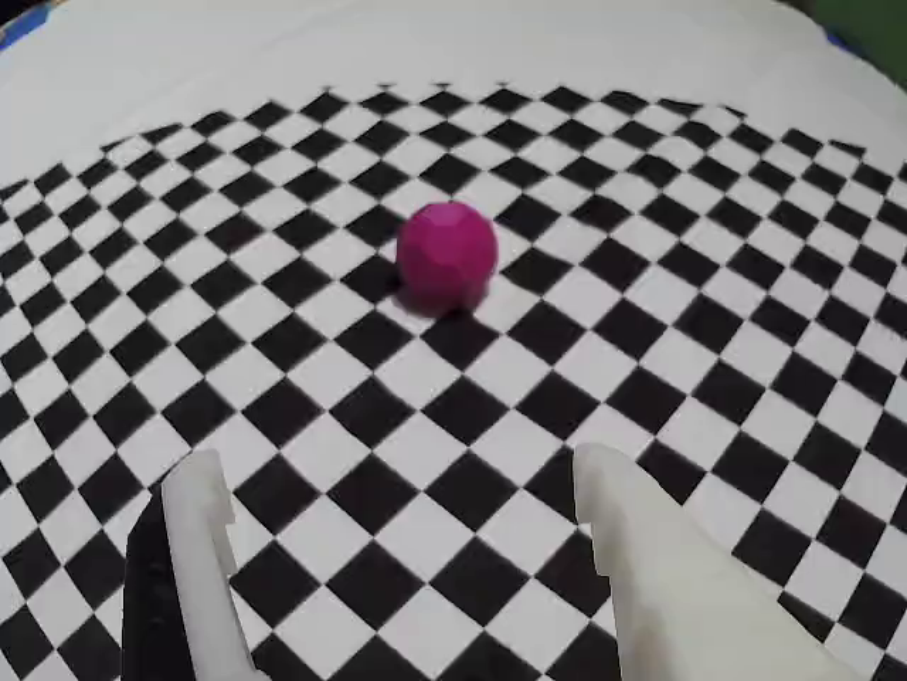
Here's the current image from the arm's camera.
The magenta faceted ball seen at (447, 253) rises 0.032m from the tabletop.
